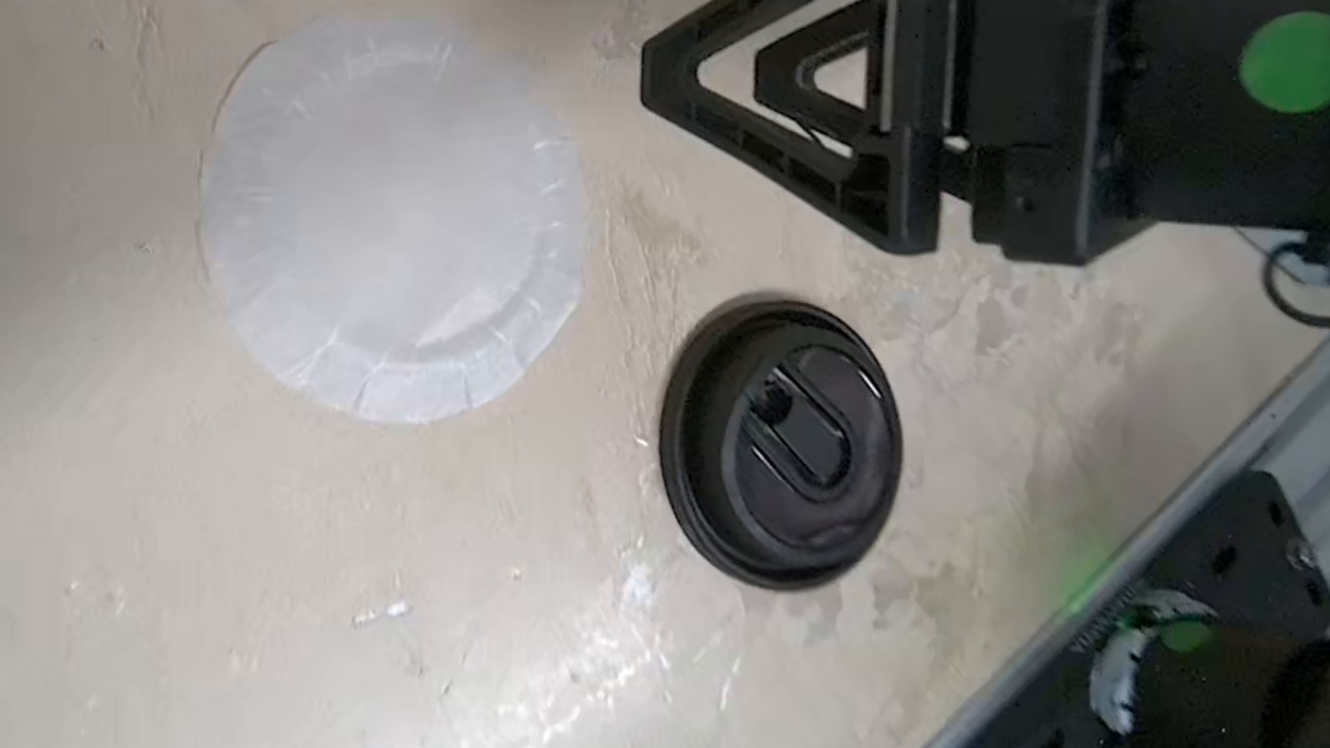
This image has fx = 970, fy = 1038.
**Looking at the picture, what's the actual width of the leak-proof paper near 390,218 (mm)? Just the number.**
115

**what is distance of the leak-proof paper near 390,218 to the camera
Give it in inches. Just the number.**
11.4

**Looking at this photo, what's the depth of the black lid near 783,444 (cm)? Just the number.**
31.4

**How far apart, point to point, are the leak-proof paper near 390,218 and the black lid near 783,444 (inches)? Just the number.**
5.6

